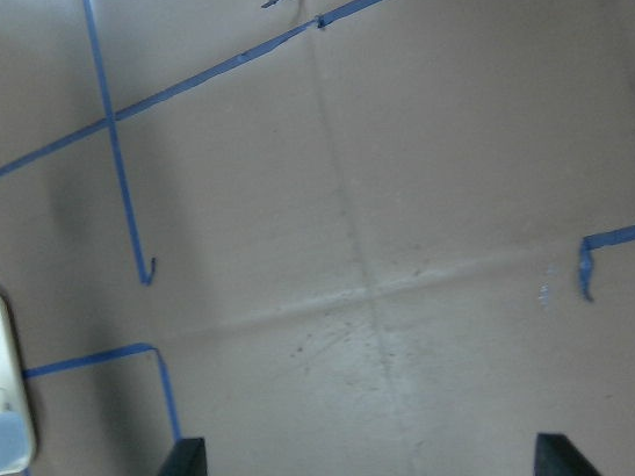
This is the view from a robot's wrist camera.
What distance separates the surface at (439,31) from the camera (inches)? Maybe 17.0 inches.
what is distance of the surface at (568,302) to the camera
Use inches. Somewhere near 15.4 inches.
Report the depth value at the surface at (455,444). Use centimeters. Roughly 42.6 centimeters.
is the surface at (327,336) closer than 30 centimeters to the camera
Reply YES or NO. NO
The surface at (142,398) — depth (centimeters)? Roughly 56.4 centimeters.
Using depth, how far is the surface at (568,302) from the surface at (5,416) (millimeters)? It comes to 611 millimeters.
